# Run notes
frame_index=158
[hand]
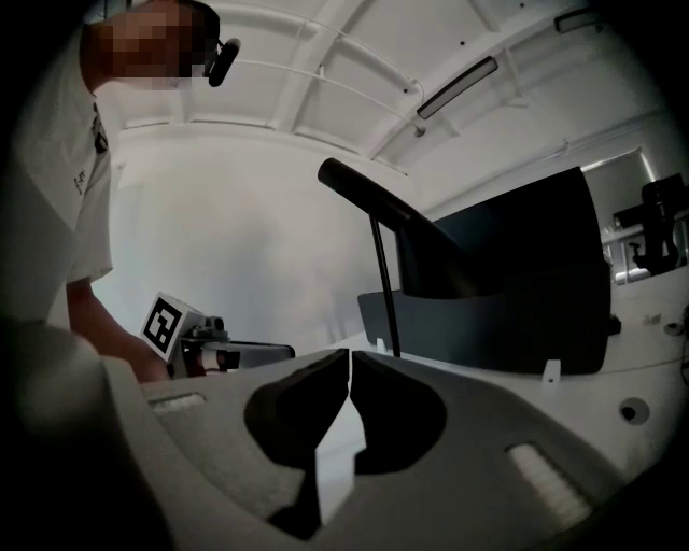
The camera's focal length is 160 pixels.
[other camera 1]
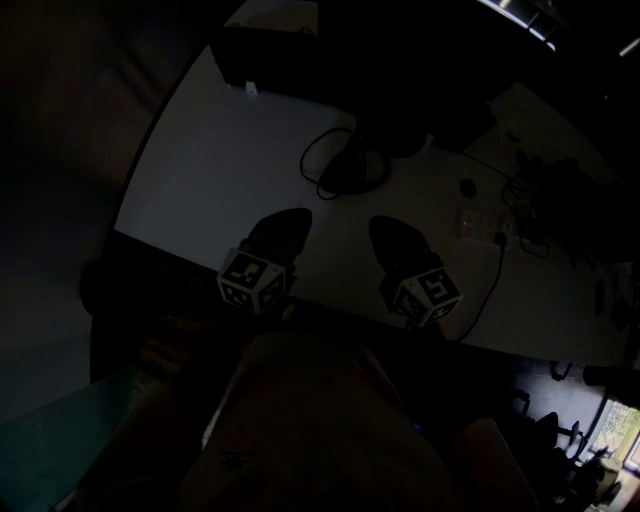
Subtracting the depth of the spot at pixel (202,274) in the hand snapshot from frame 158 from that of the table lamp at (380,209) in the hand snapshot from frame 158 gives -0.94 m.
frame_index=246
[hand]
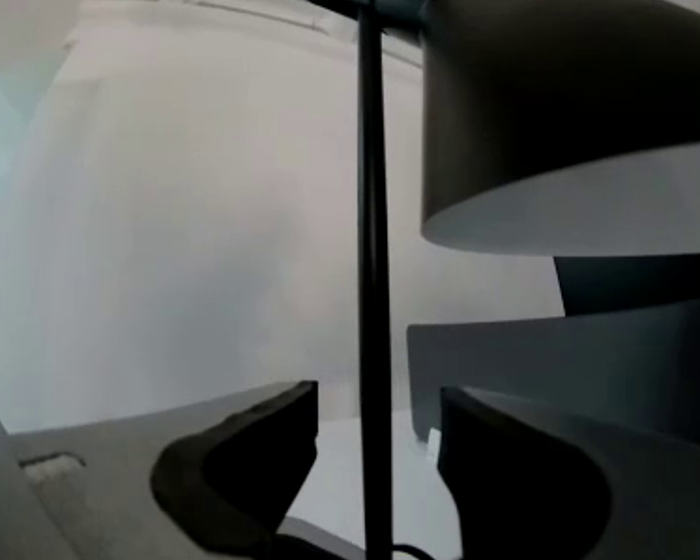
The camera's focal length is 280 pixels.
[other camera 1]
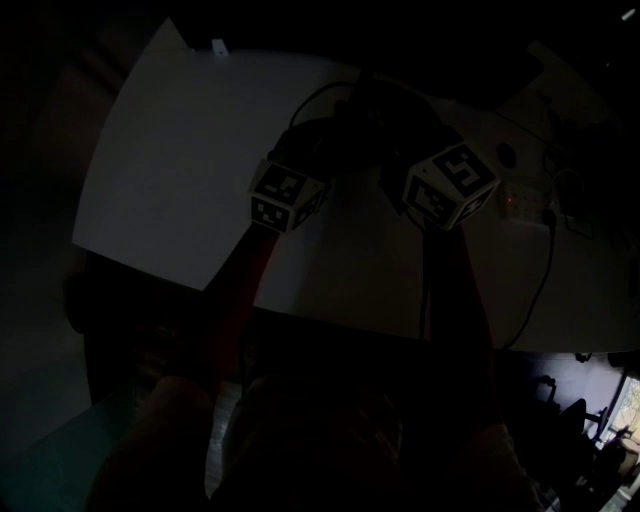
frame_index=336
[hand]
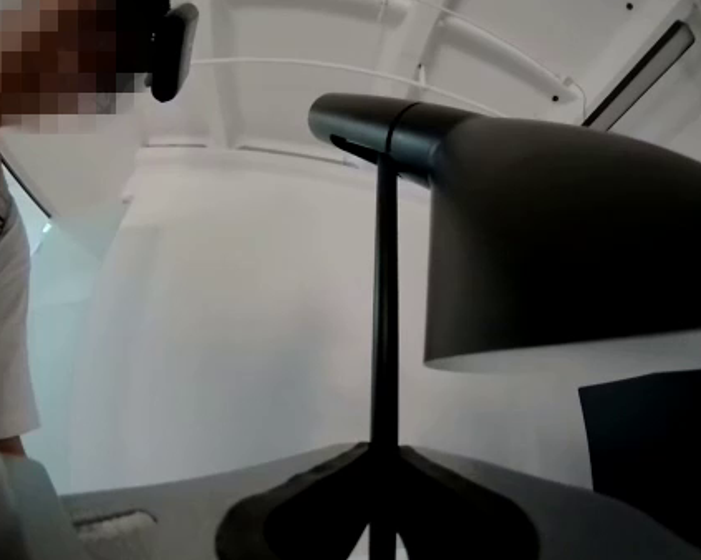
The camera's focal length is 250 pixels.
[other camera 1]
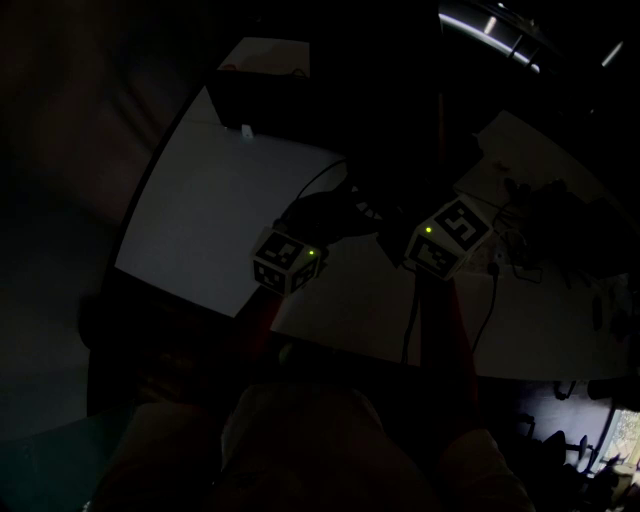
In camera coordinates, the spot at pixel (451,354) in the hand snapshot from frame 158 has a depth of 0.41 m.
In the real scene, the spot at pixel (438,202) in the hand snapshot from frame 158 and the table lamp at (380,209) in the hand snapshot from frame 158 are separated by 3.27 m, point to point.
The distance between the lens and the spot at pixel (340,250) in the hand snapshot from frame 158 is 1.90 m.
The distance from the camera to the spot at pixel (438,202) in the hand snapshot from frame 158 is 2.71 m.
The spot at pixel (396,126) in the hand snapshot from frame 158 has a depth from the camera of 2.00 m.
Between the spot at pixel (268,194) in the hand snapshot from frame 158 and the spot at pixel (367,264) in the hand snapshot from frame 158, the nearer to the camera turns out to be the spot at pixel (268,194) in the hand snapshot from frame 158.
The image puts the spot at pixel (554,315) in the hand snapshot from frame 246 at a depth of 2.02 m.
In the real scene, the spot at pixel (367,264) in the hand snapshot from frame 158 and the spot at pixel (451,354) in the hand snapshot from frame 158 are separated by 1.67 m, point to point.
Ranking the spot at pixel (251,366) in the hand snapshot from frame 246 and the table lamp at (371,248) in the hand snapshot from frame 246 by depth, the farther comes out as the spot at pixel (251,366) in the hand snapshot from frame 246.
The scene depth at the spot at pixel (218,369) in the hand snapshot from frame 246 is 1.31 m.
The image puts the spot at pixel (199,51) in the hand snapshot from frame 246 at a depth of 1.61 m.
